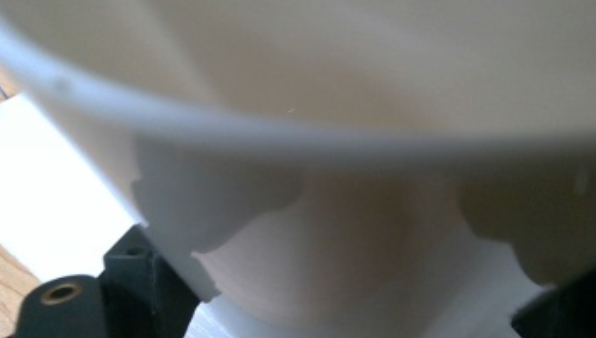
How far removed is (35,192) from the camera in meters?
0.150

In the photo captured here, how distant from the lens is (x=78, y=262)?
0.130 meters

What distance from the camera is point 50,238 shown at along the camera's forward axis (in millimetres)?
136

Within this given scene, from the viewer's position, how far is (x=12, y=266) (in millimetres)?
146

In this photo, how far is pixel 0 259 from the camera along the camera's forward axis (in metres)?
0.148

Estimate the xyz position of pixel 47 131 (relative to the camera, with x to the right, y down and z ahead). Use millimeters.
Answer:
(-115, -17, 173)

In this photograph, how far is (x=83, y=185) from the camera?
15.3cm

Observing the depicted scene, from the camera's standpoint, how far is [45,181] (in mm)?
154

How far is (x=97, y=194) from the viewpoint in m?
0.149

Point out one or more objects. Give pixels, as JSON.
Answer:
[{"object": "white cup", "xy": [355, 142]}]
